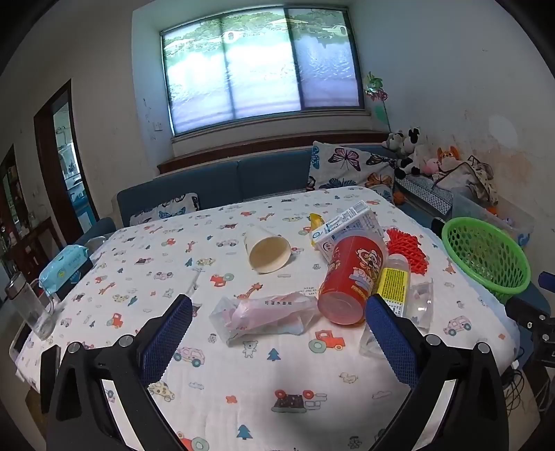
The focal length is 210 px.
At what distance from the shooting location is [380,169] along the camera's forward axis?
124.3 centimetres

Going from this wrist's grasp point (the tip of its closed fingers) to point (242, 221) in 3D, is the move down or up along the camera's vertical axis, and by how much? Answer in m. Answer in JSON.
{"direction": "up", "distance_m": 0.075}

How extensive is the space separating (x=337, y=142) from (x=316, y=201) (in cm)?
119.9

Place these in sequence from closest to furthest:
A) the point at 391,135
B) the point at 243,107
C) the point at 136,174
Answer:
the point at 391,135 < the point at 136,174 < the point at 243,107

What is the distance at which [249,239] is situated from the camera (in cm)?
38.6

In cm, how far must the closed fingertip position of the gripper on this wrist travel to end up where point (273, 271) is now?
24.7

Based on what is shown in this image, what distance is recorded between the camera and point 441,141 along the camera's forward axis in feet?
3.19

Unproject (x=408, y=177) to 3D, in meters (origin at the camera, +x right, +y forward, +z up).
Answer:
(0.885, 1.199, 0.395)

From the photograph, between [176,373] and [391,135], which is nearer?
[176,373]

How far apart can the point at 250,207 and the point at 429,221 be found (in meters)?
1.01

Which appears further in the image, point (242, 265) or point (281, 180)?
point (281, 180)

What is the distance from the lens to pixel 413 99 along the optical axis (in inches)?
42.89

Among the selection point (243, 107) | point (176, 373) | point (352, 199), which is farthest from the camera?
point (243, 107)

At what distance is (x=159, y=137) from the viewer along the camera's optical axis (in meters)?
1.61

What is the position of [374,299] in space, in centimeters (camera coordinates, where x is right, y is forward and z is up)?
(5.1, 9.9, -3.3)

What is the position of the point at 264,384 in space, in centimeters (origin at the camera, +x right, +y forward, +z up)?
(-1.4, 19.8, -16.7)

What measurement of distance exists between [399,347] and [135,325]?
38.1 cm

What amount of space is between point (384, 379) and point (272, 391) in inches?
4.90

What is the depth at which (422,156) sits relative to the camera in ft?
3.57

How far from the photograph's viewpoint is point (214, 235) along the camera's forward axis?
0.53 metres

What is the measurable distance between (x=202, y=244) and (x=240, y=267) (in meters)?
0.16

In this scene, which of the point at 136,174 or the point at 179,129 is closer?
the point at 136,174

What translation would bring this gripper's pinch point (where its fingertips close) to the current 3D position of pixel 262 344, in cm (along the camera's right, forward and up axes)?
(-1.9, 11.8, -10.3)

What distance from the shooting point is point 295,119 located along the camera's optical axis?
6.056 feet

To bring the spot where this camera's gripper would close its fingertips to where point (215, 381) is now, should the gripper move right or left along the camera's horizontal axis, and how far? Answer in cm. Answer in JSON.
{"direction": "left", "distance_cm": 7.2}

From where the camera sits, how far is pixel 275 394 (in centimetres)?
18.6

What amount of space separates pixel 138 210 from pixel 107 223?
11.82 inches
